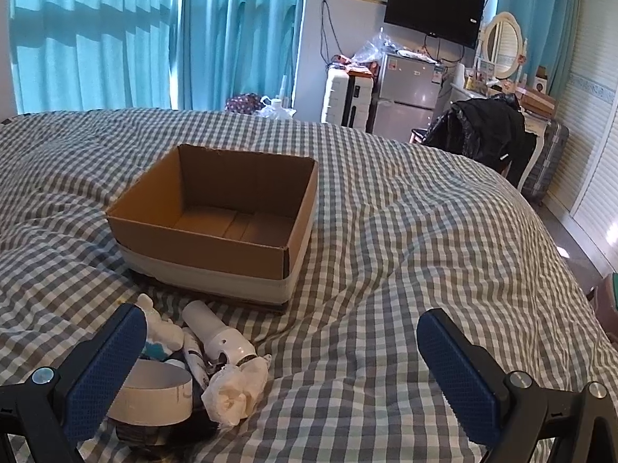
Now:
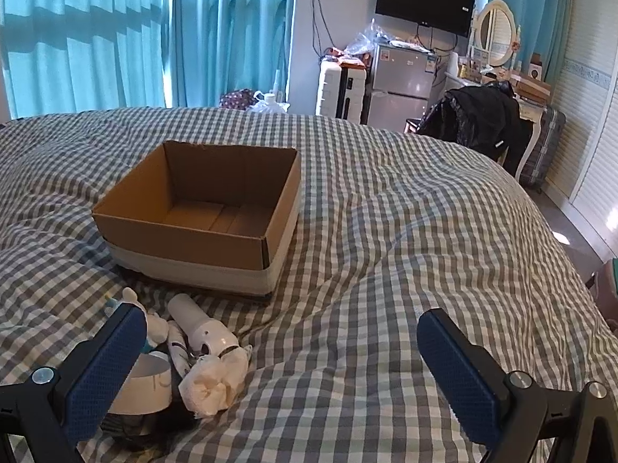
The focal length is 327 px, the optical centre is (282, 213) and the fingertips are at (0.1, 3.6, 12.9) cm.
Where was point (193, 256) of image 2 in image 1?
[211, 263]
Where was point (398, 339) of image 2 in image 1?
[415, 350]
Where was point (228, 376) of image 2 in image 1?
[248, 386]
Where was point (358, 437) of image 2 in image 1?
[380, 446]
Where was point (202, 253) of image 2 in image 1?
[221, 261]
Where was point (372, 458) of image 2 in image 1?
out of view
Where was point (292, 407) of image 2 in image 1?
[314, 416]
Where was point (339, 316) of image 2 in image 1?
[356, 327]
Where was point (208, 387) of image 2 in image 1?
[230, 397]
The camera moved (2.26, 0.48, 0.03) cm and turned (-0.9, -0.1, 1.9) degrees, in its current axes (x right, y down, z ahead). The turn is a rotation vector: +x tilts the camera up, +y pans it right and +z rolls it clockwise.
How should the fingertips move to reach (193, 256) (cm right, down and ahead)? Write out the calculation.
In image 1: (211, 263)
Lens distortion: too large to triangulate
Depth ~ 33.3 cm
Right of the camera ~ -9.4 cm
Down from the camera ~ 4.5 cm
From the fingertips = (right, down, depth) - fingertips = (-9.4, 4.5, 33.3) - (0.1, 3.6, 12.9) = (-9.5, 0.9, 20.4) cm
Would the fingertips close on that exact spot? no
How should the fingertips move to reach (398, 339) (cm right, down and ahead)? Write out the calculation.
In image 1: (415, 350)
Lens distortion: too large to triangulate
Depth ~ 25.6 cm
Right of the camera ~ 10.0 cm
Down from the camera ~ 10.9 cm
From the fingertips = (right, down, depth) - fingertips = (10.0, 10.9, 25.6) - (0.1, 3.6, 12.9) = (9.9, 7.3, 12.7) cm
Would the fingertips close on that exact spot? no
